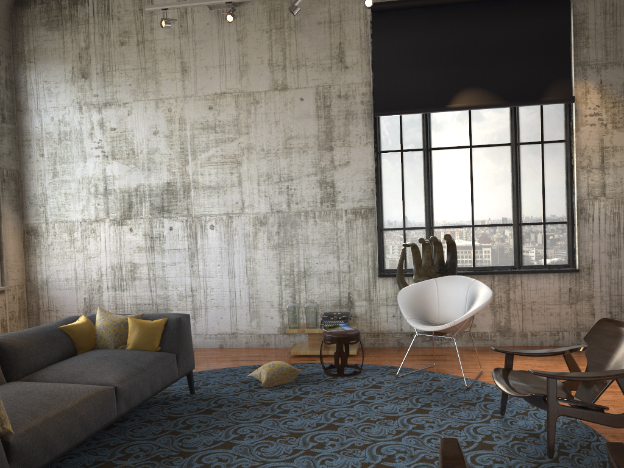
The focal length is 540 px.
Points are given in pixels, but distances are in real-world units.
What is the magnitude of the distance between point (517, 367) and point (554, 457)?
7.95ft

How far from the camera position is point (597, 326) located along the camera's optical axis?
14.2 ft

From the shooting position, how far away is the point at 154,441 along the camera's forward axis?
4.16m

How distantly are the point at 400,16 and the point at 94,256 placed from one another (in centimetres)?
535

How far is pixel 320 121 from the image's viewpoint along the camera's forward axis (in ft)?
23.7

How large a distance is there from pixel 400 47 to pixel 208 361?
473 centimetres

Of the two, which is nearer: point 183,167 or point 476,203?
point 476,203

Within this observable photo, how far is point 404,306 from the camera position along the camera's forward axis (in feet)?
19.0

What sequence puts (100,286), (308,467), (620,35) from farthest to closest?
(100,286) > (620,35) > (308,467)

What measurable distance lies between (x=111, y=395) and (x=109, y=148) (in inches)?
189

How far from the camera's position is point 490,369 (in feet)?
19.3

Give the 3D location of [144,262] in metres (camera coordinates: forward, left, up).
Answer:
(7.69, 2.39, -0.16)

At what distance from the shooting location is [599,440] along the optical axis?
152 inches

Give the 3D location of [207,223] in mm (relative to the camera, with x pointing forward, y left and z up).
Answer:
(7526, 1456, 391)

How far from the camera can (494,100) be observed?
6.85 meters

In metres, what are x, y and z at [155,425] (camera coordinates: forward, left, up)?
(4.53, 1.31, -1.46)

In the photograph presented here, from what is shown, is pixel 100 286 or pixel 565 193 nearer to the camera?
pixel 565 193

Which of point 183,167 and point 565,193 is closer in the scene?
point 565,193

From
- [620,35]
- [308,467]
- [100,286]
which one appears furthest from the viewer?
[100,286]

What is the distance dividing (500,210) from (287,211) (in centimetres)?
281

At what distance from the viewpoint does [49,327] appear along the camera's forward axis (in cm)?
474

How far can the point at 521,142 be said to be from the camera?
6.95m

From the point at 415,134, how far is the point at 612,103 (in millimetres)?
2416
